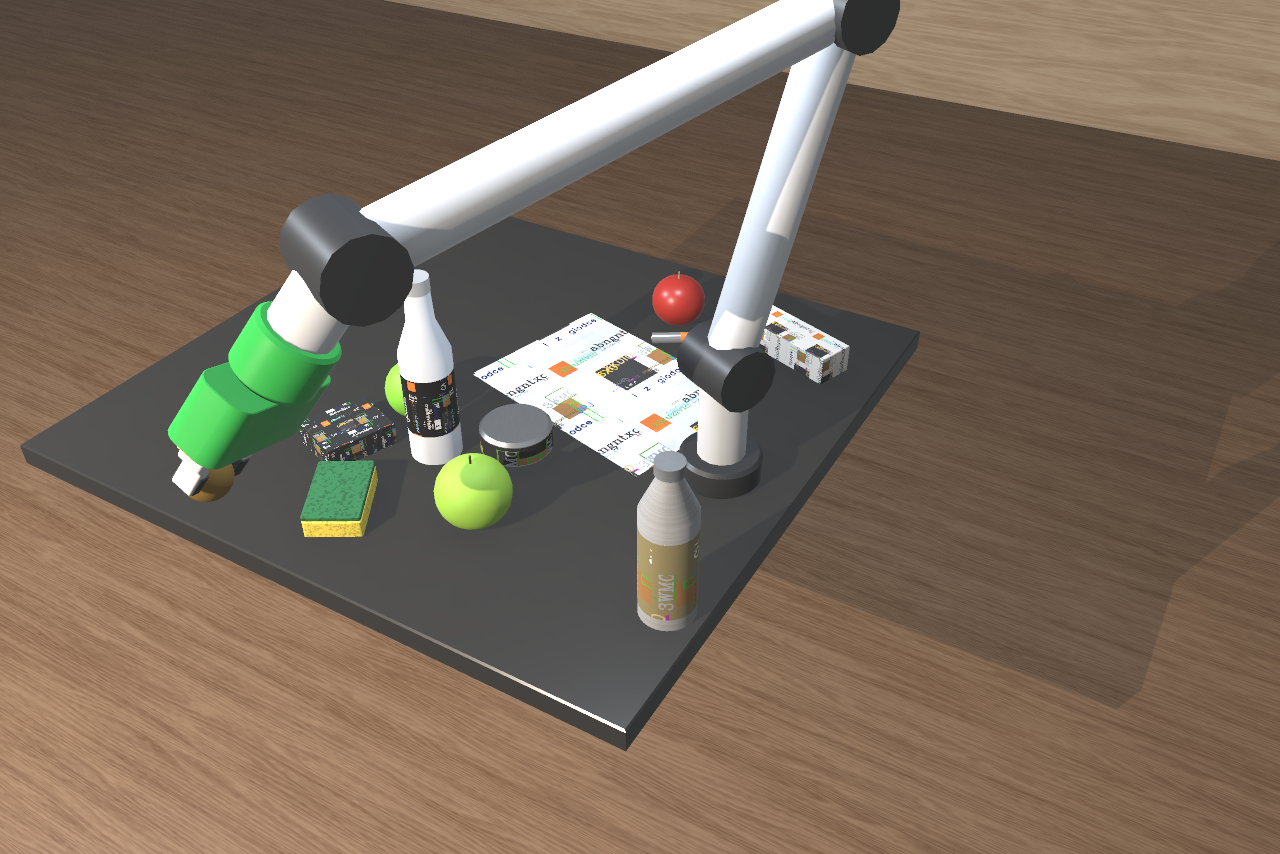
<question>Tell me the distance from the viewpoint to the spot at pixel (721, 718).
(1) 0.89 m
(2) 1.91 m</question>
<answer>2</answer>
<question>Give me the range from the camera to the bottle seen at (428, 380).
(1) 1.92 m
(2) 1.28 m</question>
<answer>2</answer>
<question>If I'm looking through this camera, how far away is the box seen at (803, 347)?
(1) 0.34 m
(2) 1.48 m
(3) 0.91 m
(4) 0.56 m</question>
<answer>2</answer>
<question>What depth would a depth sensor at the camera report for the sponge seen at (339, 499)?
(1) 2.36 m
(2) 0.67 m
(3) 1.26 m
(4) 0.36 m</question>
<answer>3</answer>
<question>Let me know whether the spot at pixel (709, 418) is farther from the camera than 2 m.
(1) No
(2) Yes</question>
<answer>1</answer>
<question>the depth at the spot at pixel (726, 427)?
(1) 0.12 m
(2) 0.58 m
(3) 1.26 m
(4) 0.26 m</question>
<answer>3</answer>
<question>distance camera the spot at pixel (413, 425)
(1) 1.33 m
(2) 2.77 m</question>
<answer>1</answer>
